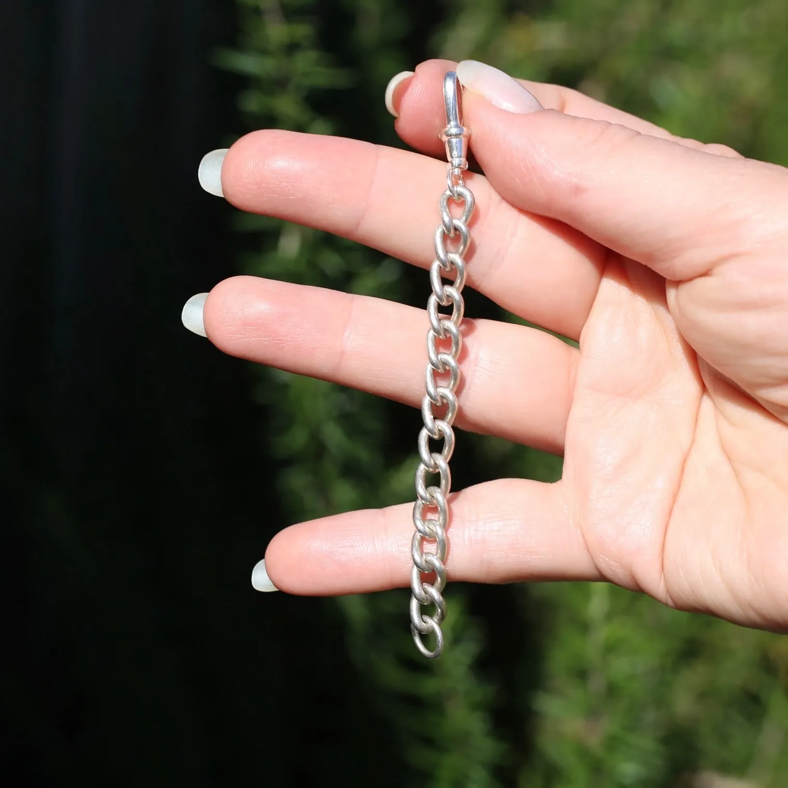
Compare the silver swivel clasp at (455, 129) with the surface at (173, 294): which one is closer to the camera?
the silver swivel clasp at (455, 129)
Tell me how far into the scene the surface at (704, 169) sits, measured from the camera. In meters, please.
0.22 meters
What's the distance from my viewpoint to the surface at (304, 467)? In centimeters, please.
27 centimeters
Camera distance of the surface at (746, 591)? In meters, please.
0.23 meters
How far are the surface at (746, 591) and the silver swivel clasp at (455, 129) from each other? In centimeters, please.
10 centimeters
